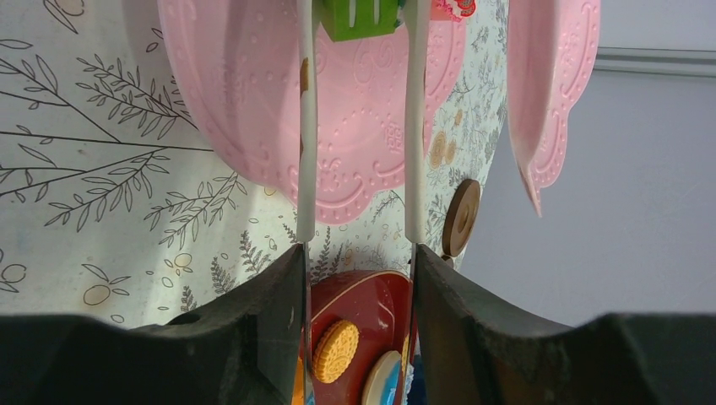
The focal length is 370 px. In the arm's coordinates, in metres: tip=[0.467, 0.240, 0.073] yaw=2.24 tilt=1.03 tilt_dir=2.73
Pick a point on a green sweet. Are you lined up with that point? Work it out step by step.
Green sweet: at (364, 29)
Spot straight below the gripper: (249, 210)
Error right in the image ≈ 0.033 m
Error up in the image ≈ 0.081 m
Image right, in the arm's axes = (cos(yaw), sin(yaw)) = (cos(2.24), sin(2.24)) = (-0.620, 0.784)
Image up, in the arm's axes = (-sin(yaw), cos(yaw)) = (-0.784, -0.620)
Move = error right × image right + error up × image up = 0.033 × (-0.620, 0.784) + 0.081 × (-0.784, -0.620) = (-0.084, -0.024) m
Goal = tip + move = (0.467, 0.240) + (-0.084, -0.024) = (0.383, 0.216) m
Distance to move = √((-0.084)² + (-0.024)²) = 0.087 m
Lined up (within 0.02 m)? 0.087 ≥ 0.02, so no
